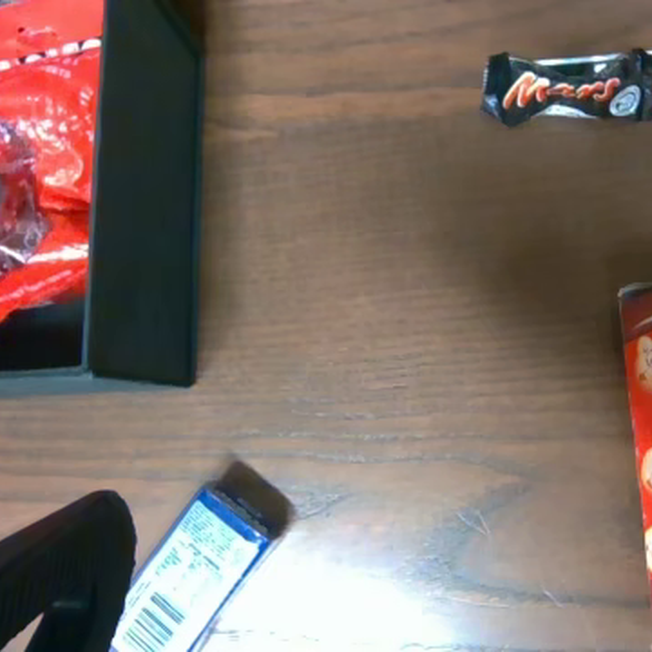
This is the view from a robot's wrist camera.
**Question:** Should the jaws be shifted right to match up with the red bag at pixel x=17, y=51? True or false?
**Answer:** false

**Question:** in my own camera frame should I move up or down so I'm pointing straight at the red bag at pixel x=17, y=51
**Answer:** up

**Question:** Along the approach axis, how far is the red bag at pixel x=17, y=51 ahead of the jaws? Write numbers in words.
**Answer:** twenty-three centimetres

